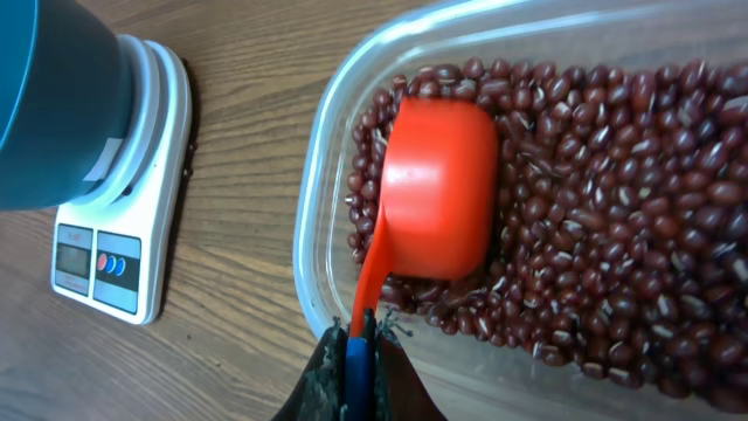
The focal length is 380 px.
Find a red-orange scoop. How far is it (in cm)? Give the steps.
Pixel: (429, 241)
Edges: (379, 212), (488, 236)
Apparent size = sqrt((488 - 379)^2 + (236 - 212)^2) = 112 px
Real size: about 3.5 cm
Distance = focal length * real size / apparent size = 380 * 3.5 / 112 = 11.9 cm
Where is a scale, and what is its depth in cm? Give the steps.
Pixel: (112, 223)
Edges: (99, 309), (145, 41)
Apparent size = sqrt((145 - 99)^2 + (309 - 41)^2) = 272 px
Real size: about 21.0 cm
Distance = focal length * real size / apparent size = 380 * 21.0 / 272 = 29.3 cm
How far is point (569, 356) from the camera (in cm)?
11.5
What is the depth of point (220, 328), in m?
0.243
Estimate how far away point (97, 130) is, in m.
0.241
